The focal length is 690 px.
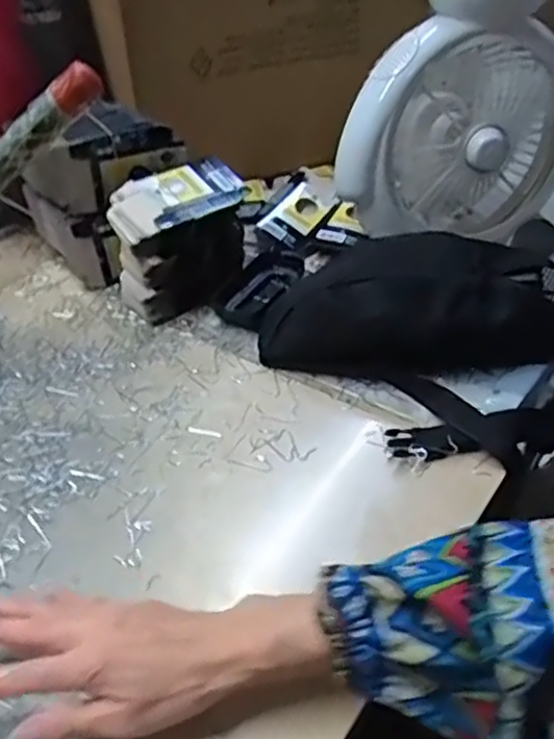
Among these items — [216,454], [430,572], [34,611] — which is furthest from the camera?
[216,454]

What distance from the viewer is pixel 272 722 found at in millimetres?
383

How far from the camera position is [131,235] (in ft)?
2.10

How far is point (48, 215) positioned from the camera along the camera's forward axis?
73.3 cm

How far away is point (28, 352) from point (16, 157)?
0.20m

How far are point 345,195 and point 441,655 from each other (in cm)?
46.0

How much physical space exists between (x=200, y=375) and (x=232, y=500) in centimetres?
14.0

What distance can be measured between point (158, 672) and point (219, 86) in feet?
2.05

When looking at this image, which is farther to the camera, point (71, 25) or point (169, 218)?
point (71, 25)

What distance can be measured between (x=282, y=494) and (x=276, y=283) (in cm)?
25.8

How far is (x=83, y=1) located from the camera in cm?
73.1

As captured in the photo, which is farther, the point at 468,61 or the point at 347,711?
the point at 468,61

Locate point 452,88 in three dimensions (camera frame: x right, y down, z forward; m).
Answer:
(0.177, -0.283, 0.713)

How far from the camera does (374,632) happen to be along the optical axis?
0.36 meters

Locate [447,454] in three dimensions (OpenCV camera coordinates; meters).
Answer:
(0.132, 0.066, 0.530)

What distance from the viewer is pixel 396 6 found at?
84.4 cm

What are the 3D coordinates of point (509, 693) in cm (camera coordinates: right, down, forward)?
(10.9, 15.2, 31.6)

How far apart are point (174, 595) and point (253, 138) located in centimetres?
55.3

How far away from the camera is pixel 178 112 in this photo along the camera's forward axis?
798 millimetres

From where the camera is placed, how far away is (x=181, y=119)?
80.5 centimetres

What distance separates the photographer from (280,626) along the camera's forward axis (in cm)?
37.7

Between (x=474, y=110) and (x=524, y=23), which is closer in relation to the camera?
(x=524, y=23)

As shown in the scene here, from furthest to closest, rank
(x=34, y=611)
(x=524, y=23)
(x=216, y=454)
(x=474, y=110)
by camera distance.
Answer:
(x=474, y=110), (x=524, y=23), (x=216, y=454), (x=34, y=611)
